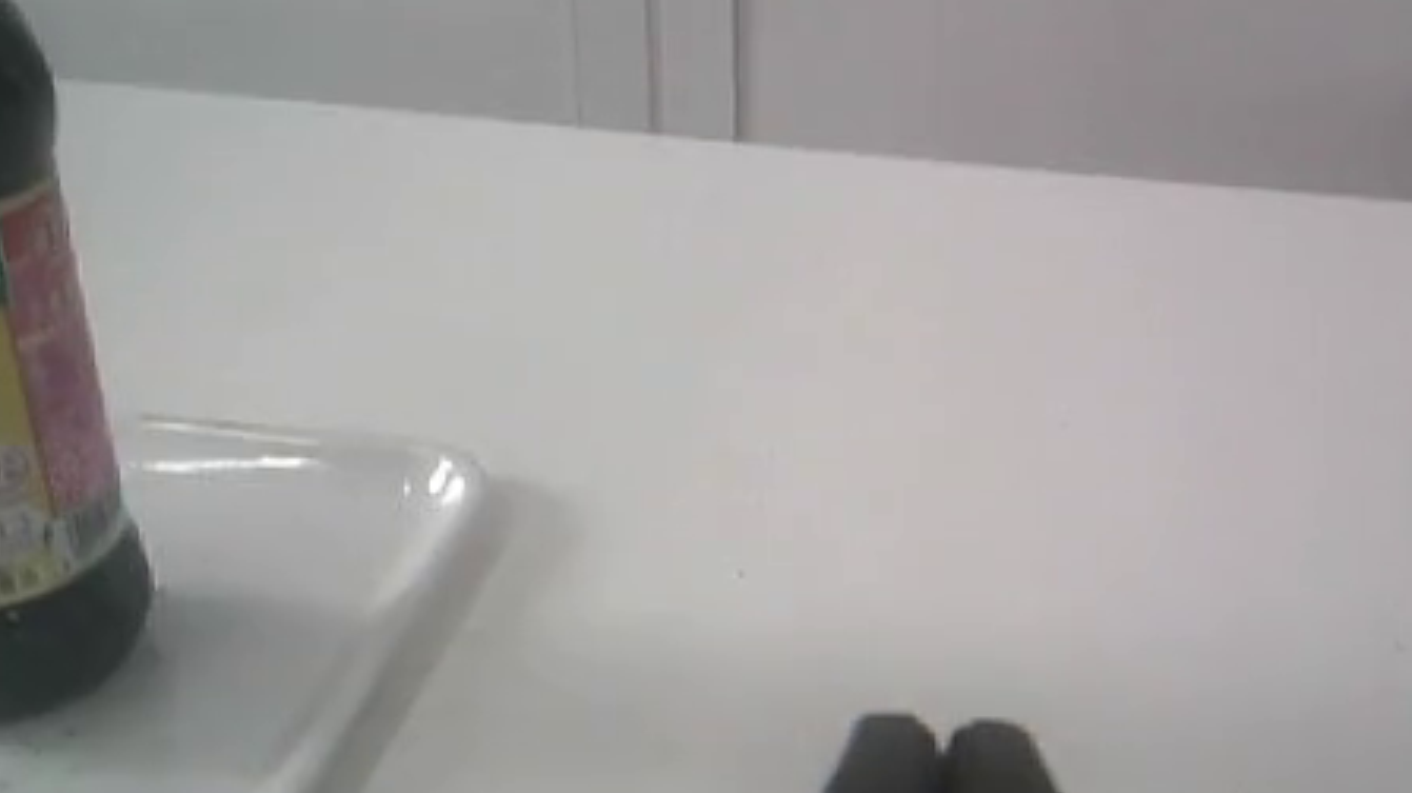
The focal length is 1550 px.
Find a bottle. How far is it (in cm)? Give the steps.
Location: (42, 576)
Edge pixels: (42, 55), (42, 709)
Size in the image = 709 - 55 = 654 px
Physical size ≈ 15.0 cm
Distance from the camera = focal length × physical size / size in the image = 1550 × 15.0 / 654 = 35.6 cm
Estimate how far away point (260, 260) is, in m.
0.591
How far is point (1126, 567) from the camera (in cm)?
45.6
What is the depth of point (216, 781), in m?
0.360
